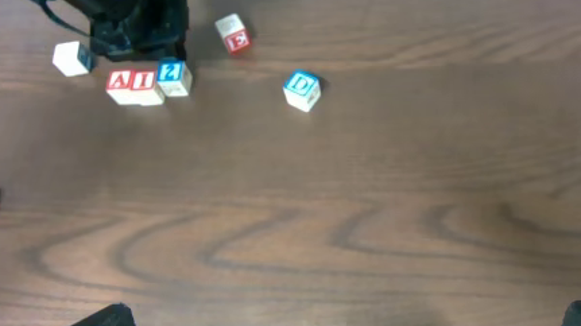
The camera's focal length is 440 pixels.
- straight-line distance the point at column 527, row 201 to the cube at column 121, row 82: 48 centimeters
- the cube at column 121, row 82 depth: 55 centimeters
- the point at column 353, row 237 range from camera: 44 centimeters
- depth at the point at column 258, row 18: 60 centimeters
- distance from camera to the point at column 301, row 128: 51 centimeters
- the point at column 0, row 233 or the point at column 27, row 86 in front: the point at column 0, row 233
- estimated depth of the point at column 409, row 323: 39 centimeters
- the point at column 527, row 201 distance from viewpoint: 42 centimeters
